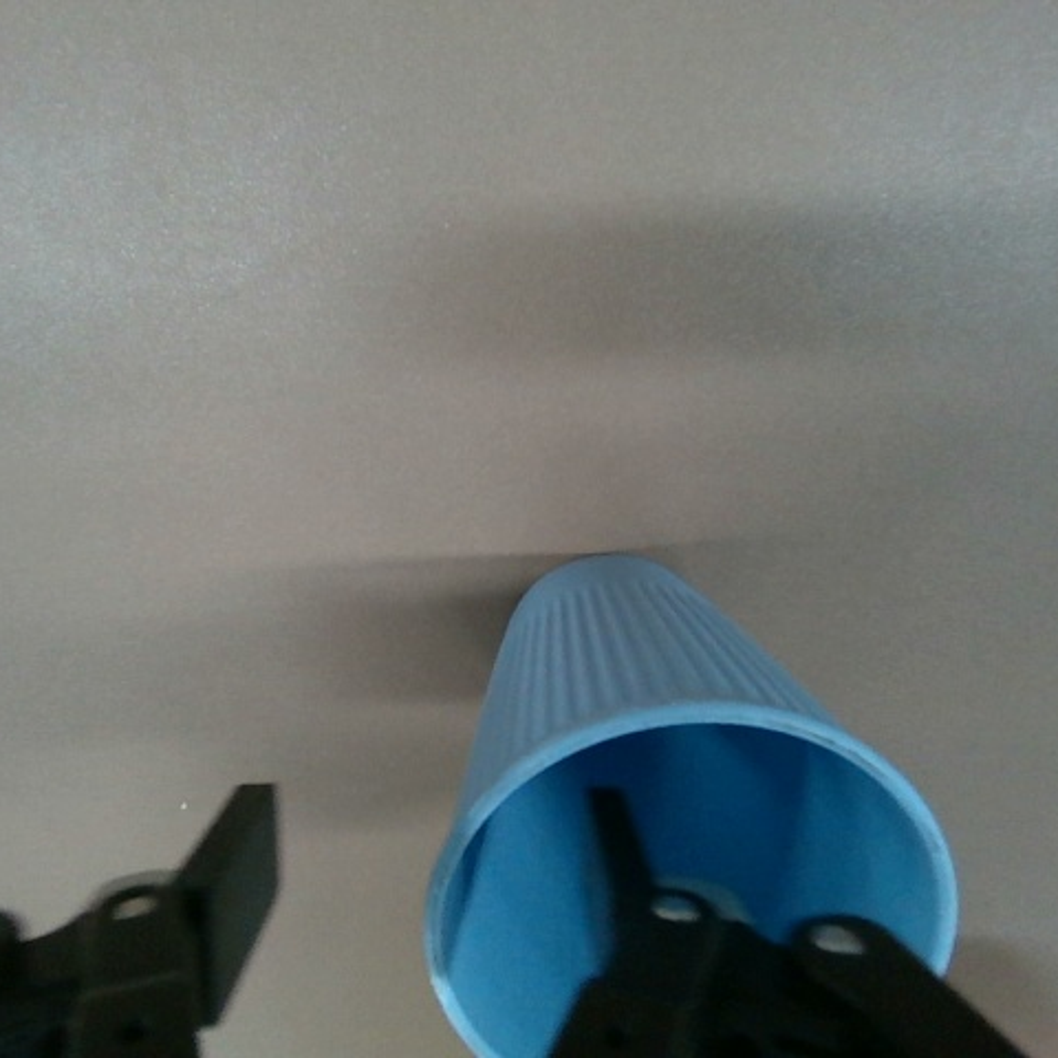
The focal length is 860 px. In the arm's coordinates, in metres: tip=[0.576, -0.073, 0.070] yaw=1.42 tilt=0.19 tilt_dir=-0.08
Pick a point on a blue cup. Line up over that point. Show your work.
Blue cup: pixel (629, 684)
Where the gripper would land: (438, 692)
Gap right in the picture ≈ 0.033 m
Gap up in the picture ≈ 0.050 m
Picture right, in the arm's axes = (cos(yaw), sin(yaw)) = (cos(1.42), sin(1.42)) = (0.150, 0.989)
Picture up, in the arm's axes = (-sin(yaw), cos(yaw)) = (-0.989, 0.150)
Move = gap right · picture right + gap up · picture up = 0.033 · (0.150, 0.989) + 0.050 · (-0.989, 0.150) = (-0.044, 0.040) m
Goal = tip + move = (0.576, -0.073) + (-0.044, 0.040) = (0.532, -0.033) m
Distance to move = √((-0.044)² + 0.040²) = 0.059 m
Lined up to begin with (within 0.02 m)? 0.059 ≥ 0.02, so no
